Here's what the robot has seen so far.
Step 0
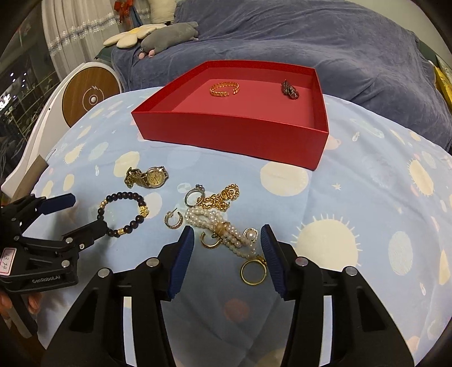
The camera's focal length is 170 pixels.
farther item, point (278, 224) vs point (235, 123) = point (235, 123)
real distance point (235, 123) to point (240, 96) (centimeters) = 16.0
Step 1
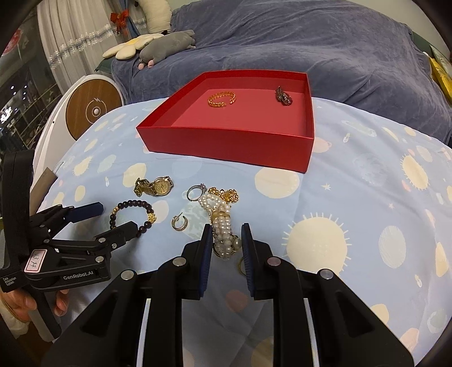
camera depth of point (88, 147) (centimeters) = 35.0
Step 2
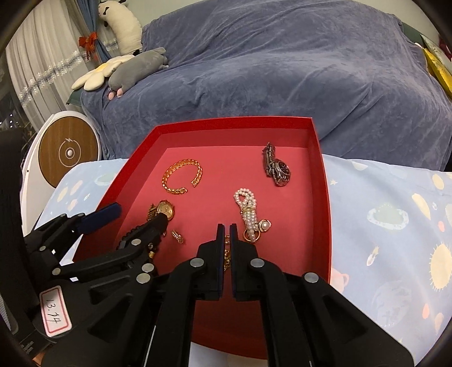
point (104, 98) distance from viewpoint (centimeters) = 81.5
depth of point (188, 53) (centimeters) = 87.6
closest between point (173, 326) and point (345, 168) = point (173, 326)
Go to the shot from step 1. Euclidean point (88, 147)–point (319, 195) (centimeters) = 51.2
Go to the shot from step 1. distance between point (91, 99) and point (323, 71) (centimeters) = 128.3
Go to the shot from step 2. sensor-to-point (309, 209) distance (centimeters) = 16.8
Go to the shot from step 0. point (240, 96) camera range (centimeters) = 28.7
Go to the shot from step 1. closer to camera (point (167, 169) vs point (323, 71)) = point (167, 169)
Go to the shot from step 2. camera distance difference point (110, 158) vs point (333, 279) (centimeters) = 88.6
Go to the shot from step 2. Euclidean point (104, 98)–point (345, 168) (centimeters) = 123.8
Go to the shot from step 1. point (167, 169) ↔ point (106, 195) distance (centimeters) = 11.1
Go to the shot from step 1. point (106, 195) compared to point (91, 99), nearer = point (106, 195)
